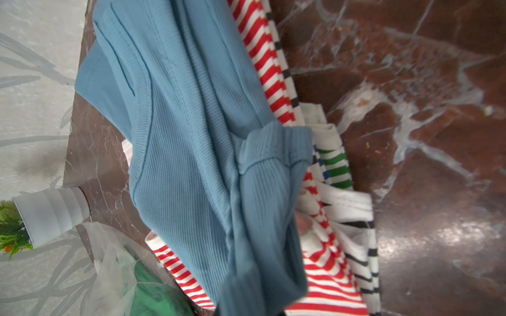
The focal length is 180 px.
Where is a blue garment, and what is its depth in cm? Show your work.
Pixel: (167, 77)
Edge pixels: (130, 195), (268, 105)
Size in the image = √((268 − 130)² + (195 − 105)²) = 165 px
True size ≈ 11.7 cm
Distance from the camera = focal length × true size / size in the image = 180 × 11.7 / 165 = 12.8 cm
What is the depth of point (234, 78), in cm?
10.8
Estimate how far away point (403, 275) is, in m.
0.12
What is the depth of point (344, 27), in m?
0.11
